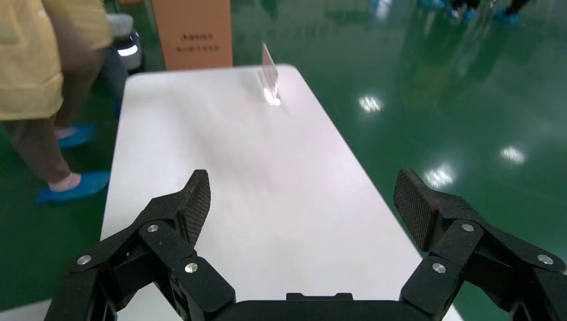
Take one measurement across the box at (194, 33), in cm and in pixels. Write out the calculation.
Real size ≈ 30.3 cm
Edges: (159, 35), (231, 31)
Apparent size = √((231 − 159)² + (35 − 31)²) = 72 px
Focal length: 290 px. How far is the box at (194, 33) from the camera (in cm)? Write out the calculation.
Depth = focal length × real size ÷ apparent size = 290 × 30.3 ÷ 72 = 122.0 cm
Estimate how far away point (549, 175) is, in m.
1.582
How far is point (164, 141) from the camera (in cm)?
67.9
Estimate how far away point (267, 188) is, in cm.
61.5
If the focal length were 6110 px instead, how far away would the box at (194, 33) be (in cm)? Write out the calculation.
Depth = focal length × real size ÷ apparent size = 6110 × 30.3 ÷ 72 = 2571.3 cm
